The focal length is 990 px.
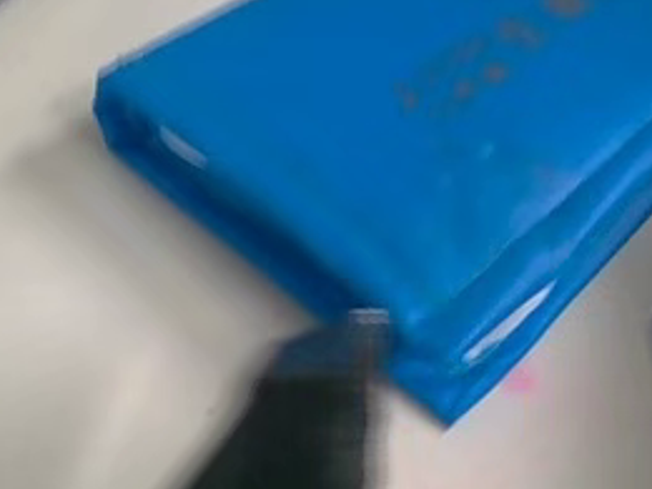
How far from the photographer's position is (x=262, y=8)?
194 mm

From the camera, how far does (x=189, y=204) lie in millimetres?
181

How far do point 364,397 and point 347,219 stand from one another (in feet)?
0.265

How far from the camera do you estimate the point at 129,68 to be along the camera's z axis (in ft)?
0.586

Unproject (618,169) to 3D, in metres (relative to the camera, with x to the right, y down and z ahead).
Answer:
(0.054, -0.014, 0.178)

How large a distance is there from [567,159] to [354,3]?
55mm

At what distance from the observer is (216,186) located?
0.171 metres

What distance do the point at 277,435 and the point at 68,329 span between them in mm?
97

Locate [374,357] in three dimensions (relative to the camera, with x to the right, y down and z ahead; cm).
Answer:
(0.5, 1.0, 8.8)

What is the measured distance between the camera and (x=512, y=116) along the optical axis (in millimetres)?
182

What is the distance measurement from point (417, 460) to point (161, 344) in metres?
0.046

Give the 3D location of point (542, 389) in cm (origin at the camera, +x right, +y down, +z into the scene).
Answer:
(3.8, 2.5, 16.9)

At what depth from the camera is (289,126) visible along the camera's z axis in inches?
6.86

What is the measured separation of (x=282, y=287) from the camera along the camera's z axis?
0.174m

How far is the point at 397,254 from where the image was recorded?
0.520 feet

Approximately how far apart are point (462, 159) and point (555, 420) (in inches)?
1.90

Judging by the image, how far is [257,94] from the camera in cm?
17.8

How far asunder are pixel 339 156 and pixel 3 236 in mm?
60
